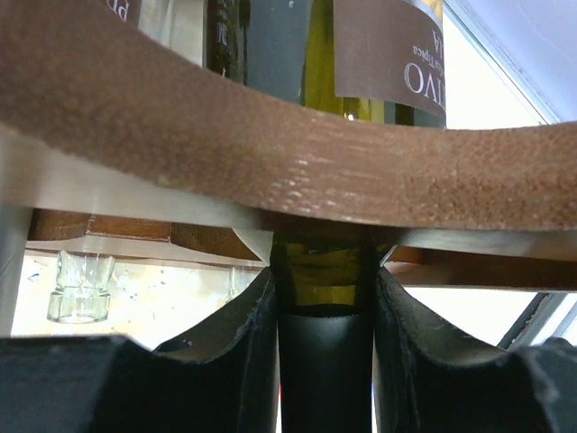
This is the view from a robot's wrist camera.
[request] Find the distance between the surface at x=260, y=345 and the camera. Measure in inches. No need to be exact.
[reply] 3 inches.
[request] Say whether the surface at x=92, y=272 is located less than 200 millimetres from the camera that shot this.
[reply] No.
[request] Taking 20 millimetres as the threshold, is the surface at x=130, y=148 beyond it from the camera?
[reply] Yes.
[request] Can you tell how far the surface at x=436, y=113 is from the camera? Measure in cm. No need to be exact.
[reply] 9 centimetres.
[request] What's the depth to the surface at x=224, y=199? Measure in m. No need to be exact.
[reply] 0.05 metres.
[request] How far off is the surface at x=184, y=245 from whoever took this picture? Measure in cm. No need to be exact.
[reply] 14 centimetres.
